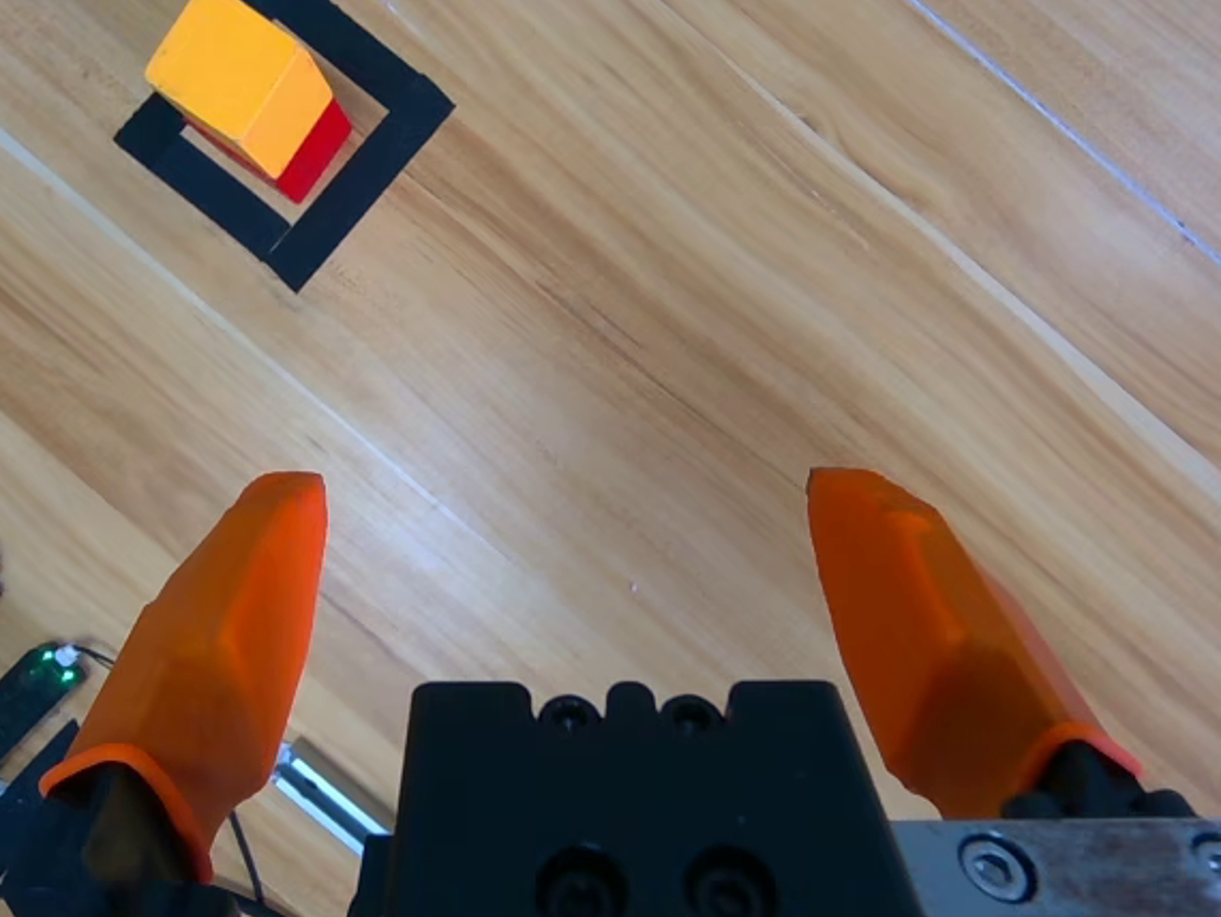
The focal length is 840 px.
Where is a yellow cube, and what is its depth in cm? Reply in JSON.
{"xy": [243, 80], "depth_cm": 26.8}
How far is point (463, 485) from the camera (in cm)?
35.2
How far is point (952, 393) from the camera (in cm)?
34.8
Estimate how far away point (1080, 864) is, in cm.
7.4
